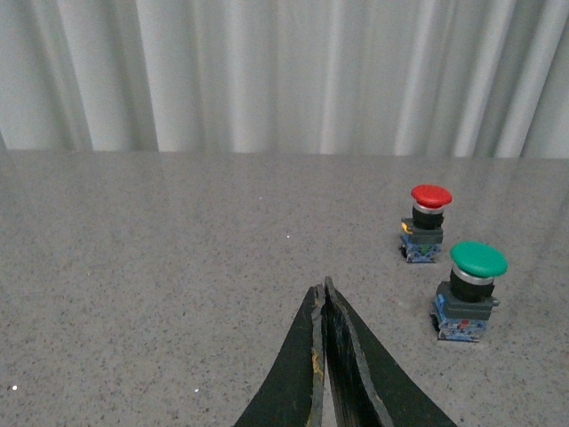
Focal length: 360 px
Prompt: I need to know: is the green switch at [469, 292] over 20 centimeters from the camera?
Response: yes

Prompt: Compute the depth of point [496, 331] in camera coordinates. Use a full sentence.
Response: The distance from the camera to point [496, 331] comes out to 29.1 centimeters.

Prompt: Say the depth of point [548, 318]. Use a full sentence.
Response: The range from the camera to point [548, 318] is 30.3 centimeters.

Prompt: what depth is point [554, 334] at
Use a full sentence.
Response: The camera is separated from point [554, 334] by 28.8 centimeters.

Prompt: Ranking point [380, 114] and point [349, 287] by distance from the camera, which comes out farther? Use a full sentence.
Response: Comparing how far point [380, 114] and point [349, 287] are from the camera, the farther is point [380, 114].

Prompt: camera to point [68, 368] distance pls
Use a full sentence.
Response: The scene depth at point [68, 368] is 25.8 centimeters.

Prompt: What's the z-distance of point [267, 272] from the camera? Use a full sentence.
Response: From the lens, point [267, 272] is about 35.7 centimeters away.

